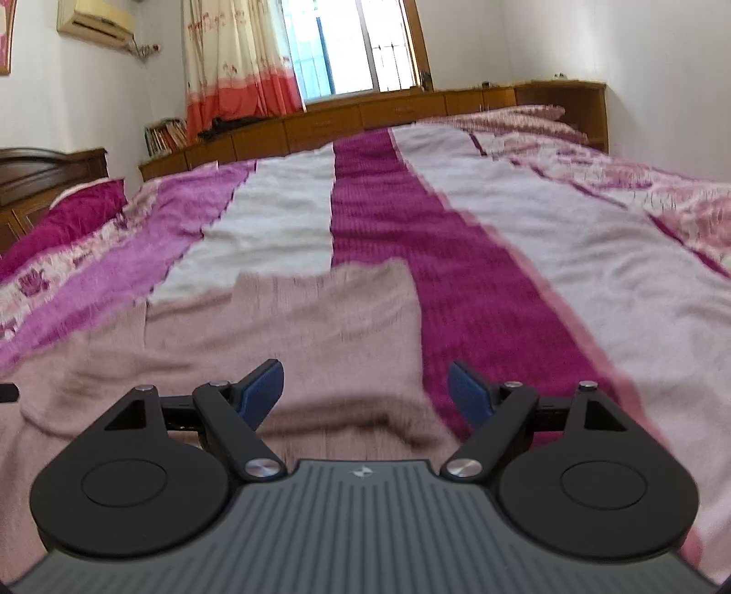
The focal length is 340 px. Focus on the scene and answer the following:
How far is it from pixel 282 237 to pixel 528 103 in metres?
2.10

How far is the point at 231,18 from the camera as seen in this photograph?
188.0 centimetres

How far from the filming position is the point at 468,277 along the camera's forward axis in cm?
28.9

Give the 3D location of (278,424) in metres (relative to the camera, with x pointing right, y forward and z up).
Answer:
(-0.046, 0.170, -0.075)

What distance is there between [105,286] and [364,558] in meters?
0.69

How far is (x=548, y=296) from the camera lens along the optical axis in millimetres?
237

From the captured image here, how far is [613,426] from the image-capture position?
64 mm

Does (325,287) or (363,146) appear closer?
(325,287)

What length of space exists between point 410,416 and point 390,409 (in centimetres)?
1.1

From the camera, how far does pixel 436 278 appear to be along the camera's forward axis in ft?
1.00

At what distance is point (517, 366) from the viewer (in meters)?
0.19

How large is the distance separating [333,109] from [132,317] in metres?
2.17

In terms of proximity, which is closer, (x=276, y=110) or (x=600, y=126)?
(x=600, y=126)

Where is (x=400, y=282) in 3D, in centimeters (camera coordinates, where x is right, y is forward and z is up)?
(3.0, 28.1, 0.3)

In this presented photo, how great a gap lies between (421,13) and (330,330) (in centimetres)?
300.6

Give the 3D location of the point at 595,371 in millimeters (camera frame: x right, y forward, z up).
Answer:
(134, 160, -50)

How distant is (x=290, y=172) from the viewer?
93.6 centimetres

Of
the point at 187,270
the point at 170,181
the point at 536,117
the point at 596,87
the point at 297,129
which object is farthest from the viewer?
the point at 297,129

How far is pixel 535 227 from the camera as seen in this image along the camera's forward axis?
1.103ft

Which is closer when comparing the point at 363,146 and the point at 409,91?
the point at 363,146

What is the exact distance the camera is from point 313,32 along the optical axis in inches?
89.33

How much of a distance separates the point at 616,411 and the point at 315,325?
22.3 cm

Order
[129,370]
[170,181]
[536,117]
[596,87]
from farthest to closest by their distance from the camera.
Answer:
[596,87] > [170,181] > [536,117] > [129,370]
